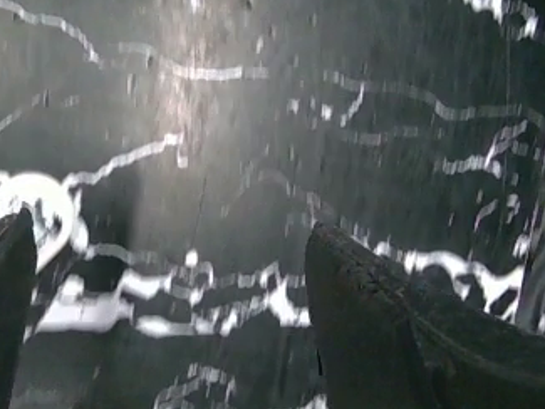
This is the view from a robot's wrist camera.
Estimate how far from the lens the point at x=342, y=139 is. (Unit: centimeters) 25.2
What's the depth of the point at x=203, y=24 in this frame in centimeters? 22.4
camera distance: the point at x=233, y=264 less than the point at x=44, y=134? No.
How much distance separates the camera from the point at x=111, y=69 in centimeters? 21.3
